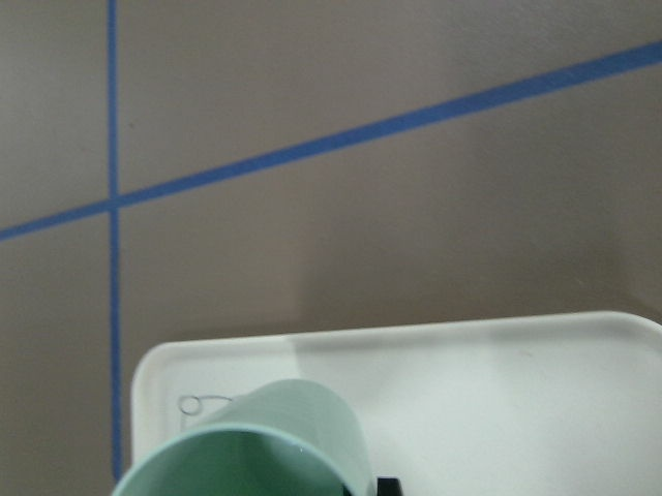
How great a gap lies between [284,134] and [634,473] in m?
0.247

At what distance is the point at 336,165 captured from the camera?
27.8cm

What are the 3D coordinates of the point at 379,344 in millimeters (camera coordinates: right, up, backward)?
(25, -52, -253)

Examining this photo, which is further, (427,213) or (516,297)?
(427,213)

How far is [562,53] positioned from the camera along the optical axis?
0.228 metres

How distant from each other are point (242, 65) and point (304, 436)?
0.244 m

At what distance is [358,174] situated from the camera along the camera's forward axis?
271mm

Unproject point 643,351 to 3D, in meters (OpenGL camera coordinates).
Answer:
(0.132, -0.045, -0.201)

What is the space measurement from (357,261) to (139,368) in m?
0.166

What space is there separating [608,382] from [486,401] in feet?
0.174

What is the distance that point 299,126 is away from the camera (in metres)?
0.291

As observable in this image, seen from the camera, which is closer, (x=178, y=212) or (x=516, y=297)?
(x=516, y=297)

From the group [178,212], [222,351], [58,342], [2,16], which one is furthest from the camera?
[2,16]

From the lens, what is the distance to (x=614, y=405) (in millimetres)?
205

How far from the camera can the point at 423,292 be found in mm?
249

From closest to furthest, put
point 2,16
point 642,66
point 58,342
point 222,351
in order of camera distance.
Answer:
1. point 642,66
2. point 222,351
3. point 58,342
4. point 2,16

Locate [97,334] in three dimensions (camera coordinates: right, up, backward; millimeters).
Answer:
(-175, -66, -357)

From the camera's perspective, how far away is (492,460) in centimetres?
22.5

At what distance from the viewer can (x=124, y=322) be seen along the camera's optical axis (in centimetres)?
34.5

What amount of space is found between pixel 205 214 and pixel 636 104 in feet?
0.816

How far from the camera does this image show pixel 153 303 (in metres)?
0.333

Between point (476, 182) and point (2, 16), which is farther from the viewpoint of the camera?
point (2, 16)

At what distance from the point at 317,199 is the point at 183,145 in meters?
0.115
